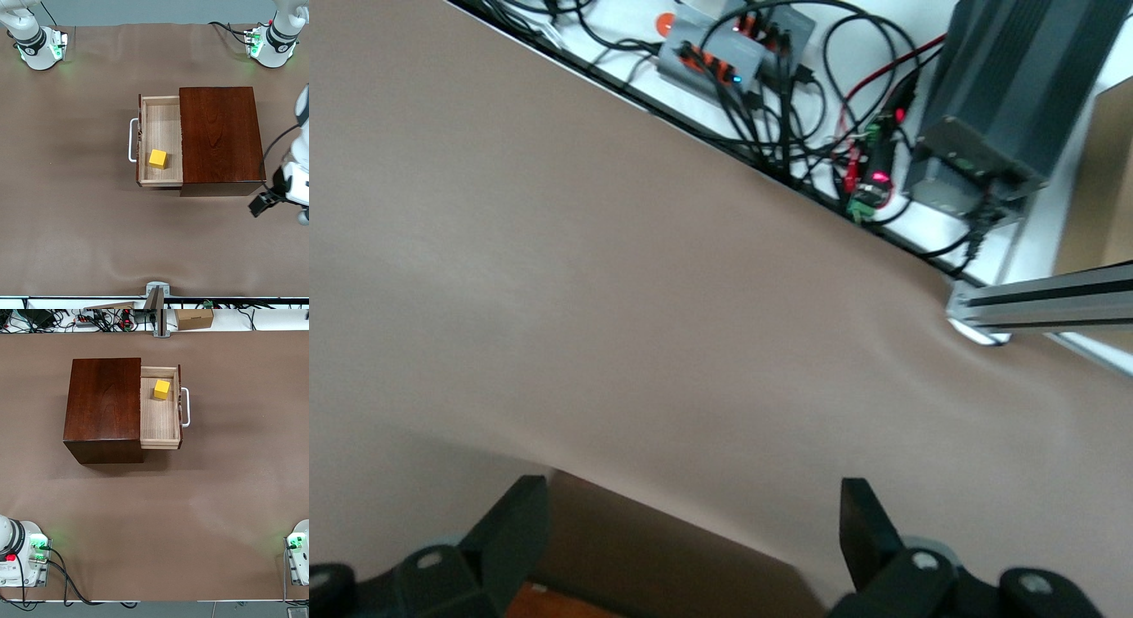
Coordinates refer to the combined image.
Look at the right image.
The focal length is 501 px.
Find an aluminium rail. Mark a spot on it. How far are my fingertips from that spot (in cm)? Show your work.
Where the fingertips would meet: pixel (693, 503), depth ≈ 16.4 cm
Aluminium rail: pixel (1056, 302), depth ≈ 40.0 cm
Ahead = object depth − fingertip depth = 40.0 − 16.4 = 23.6 cm
Right of the fingertips ≈ 27.8 cm
Down from the fingertips ≈ -7.1 cm
Distance = √(ahead² + right² + down²) = √(23.6² + 27.8² + (-7.1)²) = 37.2 cm
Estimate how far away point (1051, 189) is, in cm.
58.6
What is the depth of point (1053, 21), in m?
0.465
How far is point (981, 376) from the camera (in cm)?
55.6
